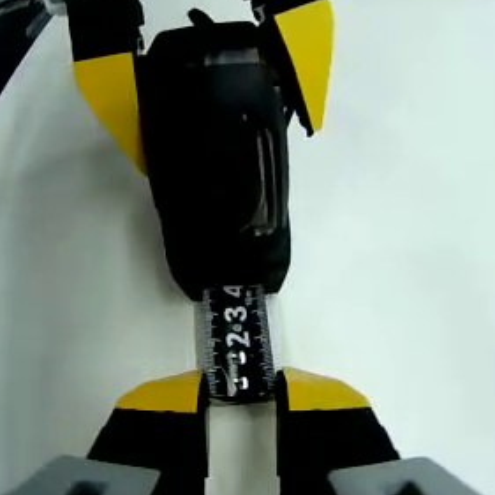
Query: Can I get the width of the blade, in cm?
Result: 2.1 centimetres
Query: What depth would a depth sensor at the camera report for the blade, in cm?
Result: 12.3 centimetres
